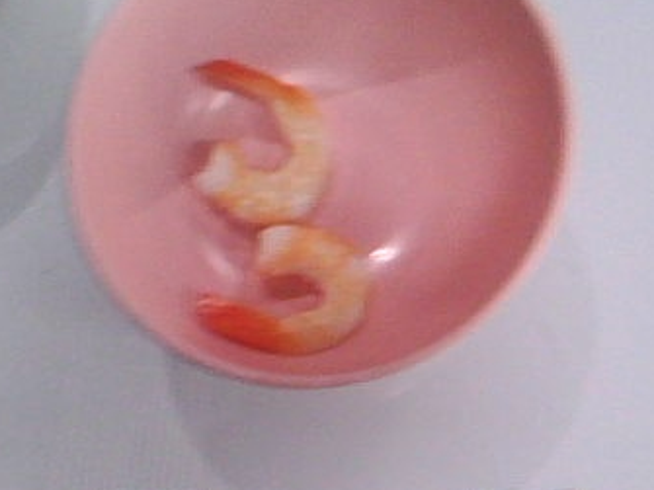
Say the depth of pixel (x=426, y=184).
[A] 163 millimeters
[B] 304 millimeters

B

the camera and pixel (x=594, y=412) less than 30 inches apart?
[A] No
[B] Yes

B

